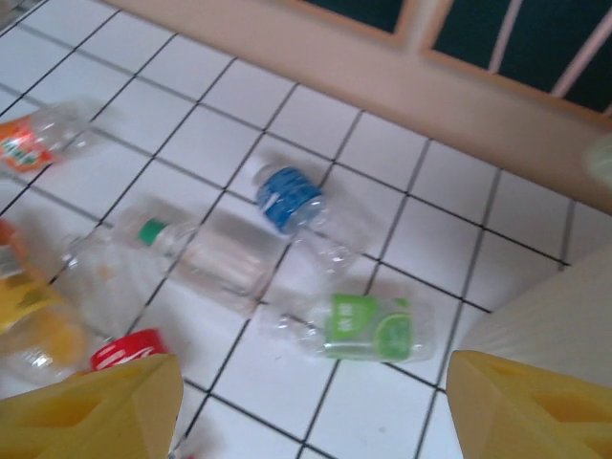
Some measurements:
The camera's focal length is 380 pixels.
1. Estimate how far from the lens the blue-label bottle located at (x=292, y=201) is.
0.380 m
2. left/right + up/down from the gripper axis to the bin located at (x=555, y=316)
Right 0.160 m, then down 0.085 m
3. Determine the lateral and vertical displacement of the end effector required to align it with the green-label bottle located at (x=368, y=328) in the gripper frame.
Right 0.053 m, then down 0.154 m
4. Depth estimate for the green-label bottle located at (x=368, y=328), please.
0.337 m
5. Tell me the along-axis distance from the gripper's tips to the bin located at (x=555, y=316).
0.126 m
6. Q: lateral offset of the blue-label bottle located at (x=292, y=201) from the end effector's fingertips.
Left 0.017 m
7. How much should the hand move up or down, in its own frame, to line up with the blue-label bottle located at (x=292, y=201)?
Down 0.068 m
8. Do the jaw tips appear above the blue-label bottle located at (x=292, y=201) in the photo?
No
